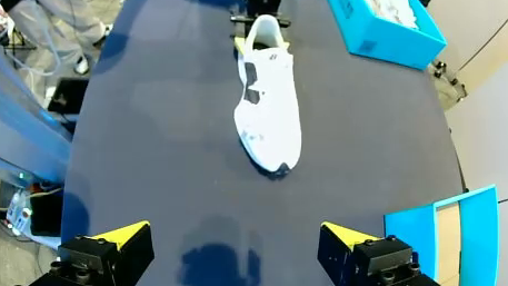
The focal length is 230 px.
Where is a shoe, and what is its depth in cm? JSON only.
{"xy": [267, 117], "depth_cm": 37.5}
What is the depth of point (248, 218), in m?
0.38
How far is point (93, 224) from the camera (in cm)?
35.6
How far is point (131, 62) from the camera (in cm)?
48.7
